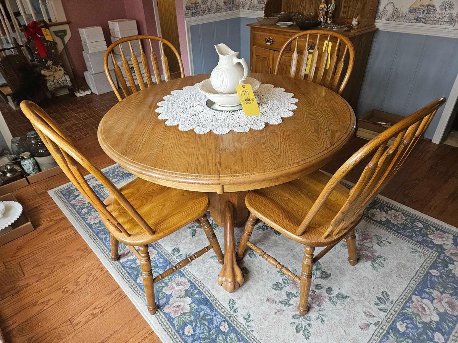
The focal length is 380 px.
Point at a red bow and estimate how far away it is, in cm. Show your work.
Location: (36, 37)
Endpoints: (30, 22), (44, 56)
Apparent span = sqrt((44 - 30)^2 + (56 - 22)^2) = 37 px
Physical span: about 36.7 cm
Distance = focal length * physical span / apparent span = 380 * 36.7 / 37 = 376.9 cm
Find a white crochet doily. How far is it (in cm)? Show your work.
Location: (223, 121)
Endpoints: (157, 112), (295, 108)
Apparent span = sqrt((295 - 157)^2 + (112 - 108)^2) = 138 px
Physical span: about 67.4 cm
Distance = focal length * physical span / apparent span = 380 * 67.4 / 138 = 185.6 cm
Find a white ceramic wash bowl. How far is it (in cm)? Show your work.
Location: (224, 97)
Endpoints: (200, 92), (258, 87)
Apparent span = sqrt((258 - 200)^2 + (92 - 87)^2) = 58 px
Physical span: about 28.1 cm
Distance = focal length * physical span / apparent span = 380 * 28.1 / 58 = 184.1 cm
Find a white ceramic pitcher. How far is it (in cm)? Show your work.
Location: (228, 70)
Endpoints: (226, 93), (229, 48)
Apparent span = sqrt((229 - 226)^2 + (93 - 48)^2) = 45 px
Physical span: about 21.6 cm
Distance = focal length * physical span / apparent span = 380 * 21.6 / 45 = 182.4 cm
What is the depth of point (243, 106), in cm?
180.5
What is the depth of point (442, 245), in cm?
210.7
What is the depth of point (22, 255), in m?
2.157
